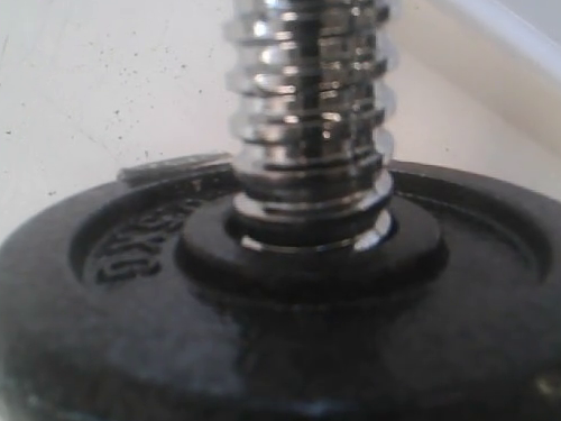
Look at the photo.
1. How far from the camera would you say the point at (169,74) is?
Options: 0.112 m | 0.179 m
0.179 m
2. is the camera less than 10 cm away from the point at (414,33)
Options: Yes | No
No
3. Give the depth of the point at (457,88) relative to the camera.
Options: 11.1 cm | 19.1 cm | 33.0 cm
19.1 cm
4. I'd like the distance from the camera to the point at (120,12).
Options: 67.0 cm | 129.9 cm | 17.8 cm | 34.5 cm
17.8 cm
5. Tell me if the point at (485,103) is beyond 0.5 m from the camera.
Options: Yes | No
No
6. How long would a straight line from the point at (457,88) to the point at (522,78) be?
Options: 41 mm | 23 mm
23 mm
